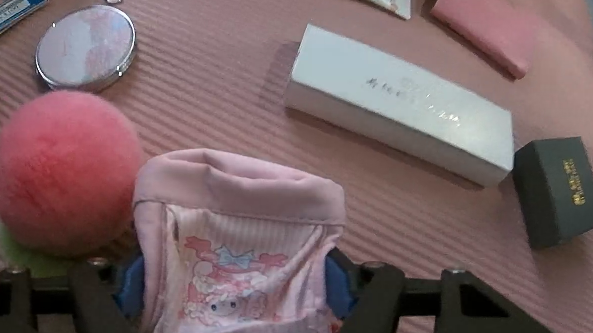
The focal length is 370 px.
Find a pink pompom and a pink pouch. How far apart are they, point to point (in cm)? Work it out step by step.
Pink pompom: at (66, 171), depth ≈ 11.9 cm
Pink pouch: at (239, 246), depth ≈ 12.1 cm
Gap in the image plane ≈ 6.5 cm
Depth gap = 12.1 - 11.9 = 0.2 cm
Straight-line distance = √(gap in the image plane² + depth gap²) = √(6.5² + 0.2²) = 6.5 cm
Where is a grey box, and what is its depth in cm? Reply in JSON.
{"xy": [558, 192], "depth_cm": 18.2}
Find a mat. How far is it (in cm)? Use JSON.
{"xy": [219, 20], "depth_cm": 24.2}
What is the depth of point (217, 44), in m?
0.234
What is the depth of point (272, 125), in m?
0.215
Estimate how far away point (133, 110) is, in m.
0.210
